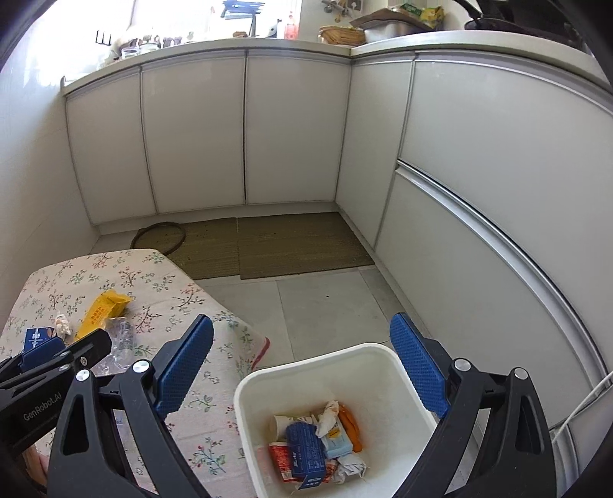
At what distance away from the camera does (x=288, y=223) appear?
103.4cm

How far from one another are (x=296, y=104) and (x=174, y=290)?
76.8cm

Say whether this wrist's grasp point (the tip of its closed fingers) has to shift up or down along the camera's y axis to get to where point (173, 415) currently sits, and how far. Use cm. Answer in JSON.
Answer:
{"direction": "down", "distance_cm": 15.6}

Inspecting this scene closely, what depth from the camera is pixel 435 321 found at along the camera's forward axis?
0.495m

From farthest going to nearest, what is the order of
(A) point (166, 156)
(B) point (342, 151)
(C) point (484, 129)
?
(B) point (342, 151)
(A) point (166, 156)
(C) point (484, 129)

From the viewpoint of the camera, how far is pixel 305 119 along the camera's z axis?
31.85 inches

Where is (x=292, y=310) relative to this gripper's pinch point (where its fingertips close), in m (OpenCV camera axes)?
(-0.029, 0.130, 0.549)

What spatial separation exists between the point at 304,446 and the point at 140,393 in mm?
393

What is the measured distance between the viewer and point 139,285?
1.154 ft

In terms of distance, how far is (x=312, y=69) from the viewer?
2.244ft

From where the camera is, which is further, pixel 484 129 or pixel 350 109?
pixel 350 109

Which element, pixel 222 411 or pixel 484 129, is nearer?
pixel 222 411

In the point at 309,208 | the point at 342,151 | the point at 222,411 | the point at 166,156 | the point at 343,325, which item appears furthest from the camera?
the point at 309,208

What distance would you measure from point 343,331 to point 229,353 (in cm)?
41.0

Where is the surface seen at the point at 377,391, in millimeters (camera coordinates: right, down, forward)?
(123, 223, 321)

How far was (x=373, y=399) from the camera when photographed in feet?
1.098

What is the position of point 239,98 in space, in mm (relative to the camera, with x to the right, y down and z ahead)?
(-225, -560, 700)

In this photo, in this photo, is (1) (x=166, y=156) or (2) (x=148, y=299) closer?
(2) (x=148, y=299)

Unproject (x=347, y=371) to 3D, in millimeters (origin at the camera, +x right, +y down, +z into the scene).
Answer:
(66, 172, 312)

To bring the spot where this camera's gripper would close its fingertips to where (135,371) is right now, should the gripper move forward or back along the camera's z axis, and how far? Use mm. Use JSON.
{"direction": "back", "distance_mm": 71}

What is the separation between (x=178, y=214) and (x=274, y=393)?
91.1cm

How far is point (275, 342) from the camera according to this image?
588mm

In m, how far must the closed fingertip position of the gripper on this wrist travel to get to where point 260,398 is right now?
0.229

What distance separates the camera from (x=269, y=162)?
0.890 meters

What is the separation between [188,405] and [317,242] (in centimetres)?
79.2

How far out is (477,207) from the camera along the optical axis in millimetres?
354

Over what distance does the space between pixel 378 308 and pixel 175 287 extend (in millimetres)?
577
